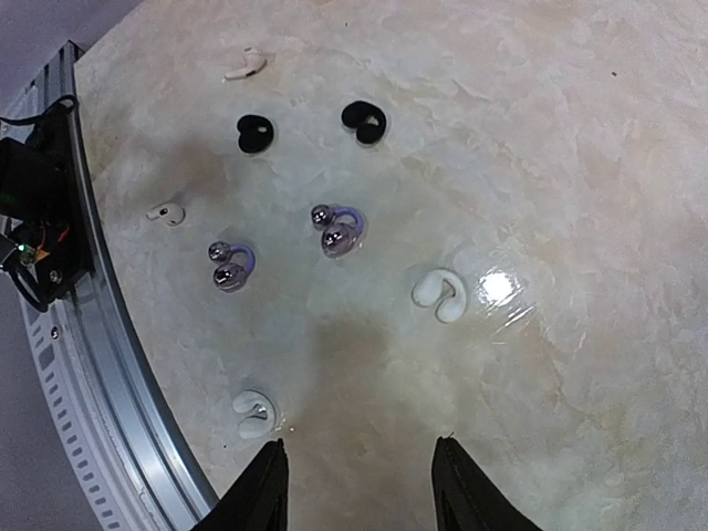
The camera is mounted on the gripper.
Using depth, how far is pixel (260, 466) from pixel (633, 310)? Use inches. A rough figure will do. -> Somewhere around 8 inches.
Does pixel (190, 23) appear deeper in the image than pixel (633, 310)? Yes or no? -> yes
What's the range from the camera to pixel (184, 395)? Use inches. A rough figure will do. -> The camera is 8 inches from pixel (184, 395).
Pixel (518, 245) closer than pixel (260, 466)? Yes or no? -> no
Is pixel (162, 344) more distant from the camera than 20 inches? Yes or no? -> no
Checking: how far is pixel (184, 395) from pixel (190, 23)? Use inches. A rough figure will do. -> About 12 inches apart.
